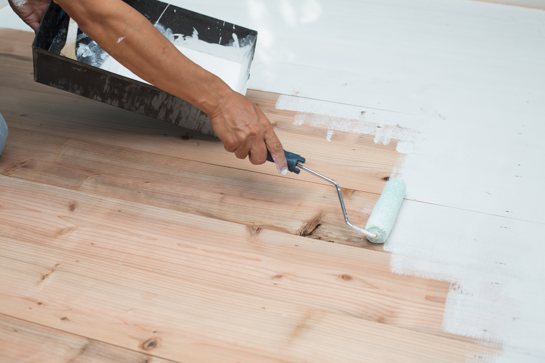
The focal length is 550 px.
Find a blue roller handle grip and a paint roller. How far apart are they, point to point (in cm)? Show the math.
Blue roller handle grip: at (290, 160), depth ~ 84.7 cm
Paint roller: at (379, 210), depth ~ 81.8 cm
Gap across the image ~ 15.1 cm
Depth gap = 84.7 - 81.8 = 2.9 cm
Total distance = sqrt(gap across the image**2 + depth gap**2) = sqrt(15.1**2 + 2.9**2) = 15.4 cm
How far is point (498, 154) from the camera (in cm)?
98.4
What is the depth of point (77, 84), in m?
0.961
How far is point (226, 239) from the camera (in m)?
0.838
